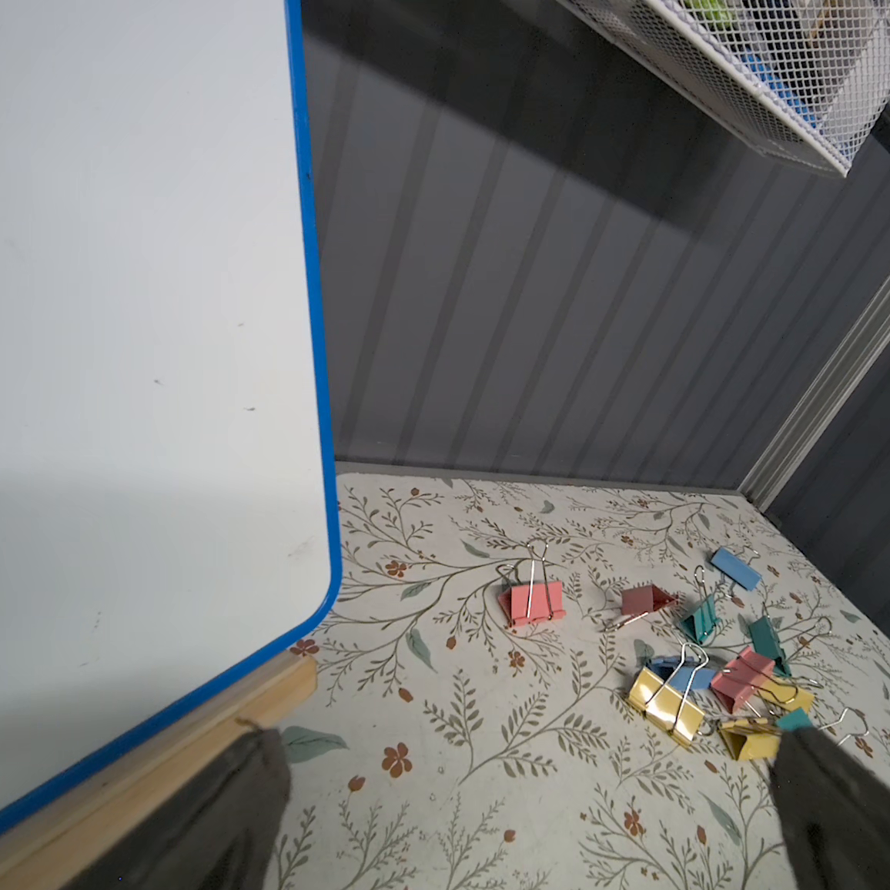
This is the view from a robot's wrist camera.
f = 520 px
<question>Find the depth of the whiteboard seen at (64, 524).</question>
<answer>138 mm.</answer>
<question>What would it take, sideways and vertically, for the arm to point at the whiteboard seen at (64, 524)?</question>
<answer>Left 122 mm, then up 12 mm.</answer>
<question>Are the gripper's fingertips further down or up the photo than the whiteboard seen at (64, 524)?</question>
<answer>Down.</answer>
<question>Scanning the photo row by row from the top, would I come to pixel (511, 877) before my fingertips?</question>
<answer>No.</answer>
